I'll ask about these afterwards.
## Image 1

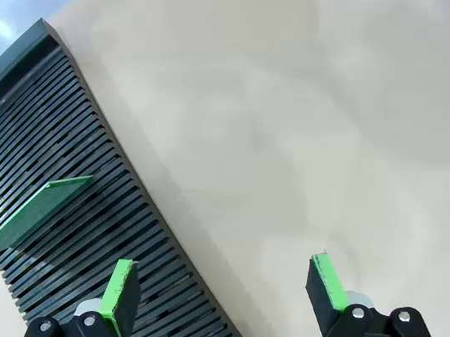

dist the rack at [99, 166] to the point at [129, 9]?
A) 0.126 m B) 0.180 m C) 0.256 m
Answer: B
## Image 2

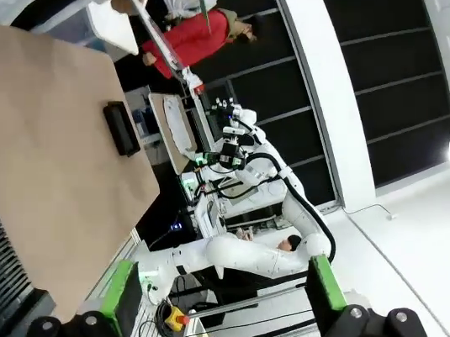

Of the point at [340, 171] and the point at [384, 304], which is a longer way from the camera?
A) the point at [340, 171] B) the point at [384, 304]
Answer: A
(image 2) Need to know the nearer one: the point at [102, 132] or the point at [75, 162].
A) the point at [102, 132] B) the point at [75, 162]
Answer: B
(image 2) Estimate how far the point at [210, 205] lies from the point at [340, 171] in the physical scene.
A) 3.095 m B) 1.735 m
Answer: A
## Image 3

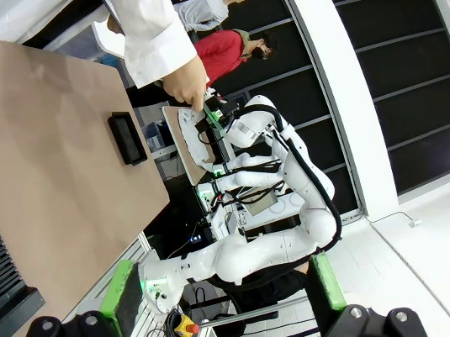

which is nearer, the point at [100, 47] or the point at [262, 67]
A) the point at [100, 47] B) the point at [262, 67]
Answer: A
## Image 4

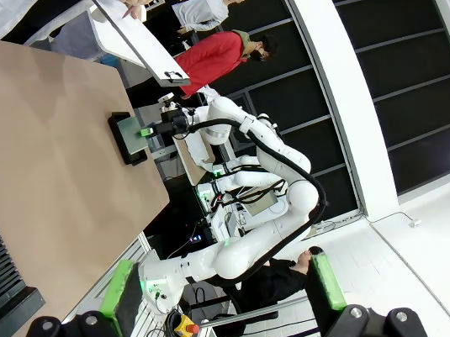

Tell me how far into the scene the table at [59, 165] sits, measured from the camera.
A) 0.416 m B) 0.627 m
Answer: B
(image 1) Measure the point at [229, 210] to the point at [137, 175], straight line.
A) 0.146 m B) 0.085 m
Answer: B
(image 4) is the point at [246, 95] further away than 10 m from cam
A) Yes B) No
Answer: B
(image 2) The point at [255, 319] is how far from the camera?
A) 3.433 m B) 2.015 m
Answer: A
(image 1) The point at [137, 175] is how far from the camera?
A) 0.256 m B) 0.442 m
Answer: A
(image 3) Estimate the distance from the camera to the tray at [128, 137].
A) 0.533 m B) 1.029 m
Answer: B
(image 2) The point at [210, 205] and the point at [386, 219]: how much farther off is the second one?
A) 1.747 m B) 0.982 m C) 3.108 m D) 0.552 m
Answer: A
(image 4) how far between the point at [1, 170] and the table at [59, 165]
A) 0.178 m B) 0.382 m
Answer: A
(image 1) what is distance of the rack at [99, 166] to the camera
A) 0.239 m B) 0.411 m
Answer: A
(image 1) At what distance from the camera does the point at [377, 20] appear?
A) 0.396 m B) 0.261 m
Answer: B
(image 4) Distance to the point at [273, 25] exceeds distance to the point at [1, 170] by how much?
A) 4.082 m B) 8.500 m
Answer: A
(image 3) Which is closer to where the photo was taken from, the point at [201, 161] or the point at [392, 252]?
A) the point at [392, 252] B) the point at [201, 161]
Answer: B
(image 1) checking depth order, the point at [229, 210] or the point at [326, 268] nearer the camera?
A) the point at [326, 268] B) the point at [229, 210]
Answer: A
